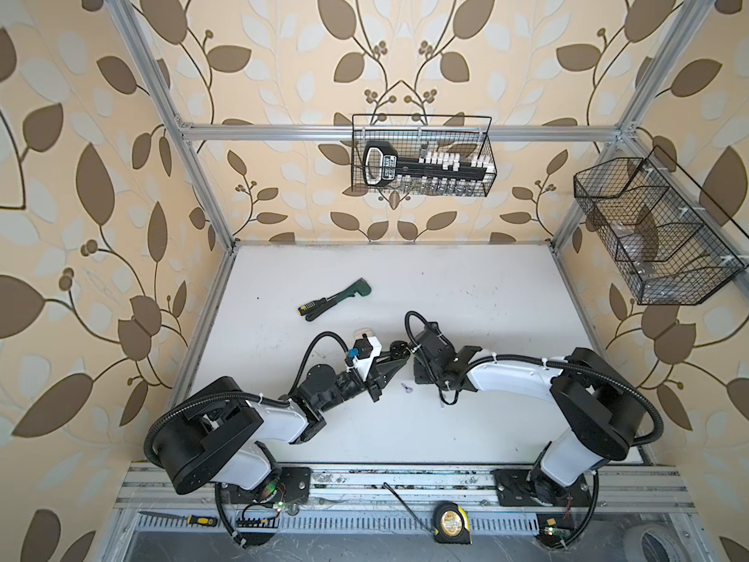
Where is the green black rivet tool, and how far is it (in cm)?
(361, 287), 108.7 cm
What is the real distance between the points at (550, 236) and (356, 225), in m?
0.700
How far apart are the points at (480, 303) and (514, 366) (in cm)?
51.4
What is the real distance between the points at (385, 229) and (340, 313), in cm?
35.1
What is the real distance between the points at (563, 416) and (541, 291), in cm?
68.8
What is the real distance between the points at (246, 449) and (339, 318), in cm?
48.6
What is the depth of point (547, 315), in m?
1.040
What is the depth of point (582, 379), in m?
0.508
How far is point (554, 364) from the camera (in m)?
0.516
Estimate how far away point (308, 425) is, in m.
0.641
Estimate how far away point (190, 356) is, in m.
1.009
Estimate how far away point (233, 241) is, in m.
1.259
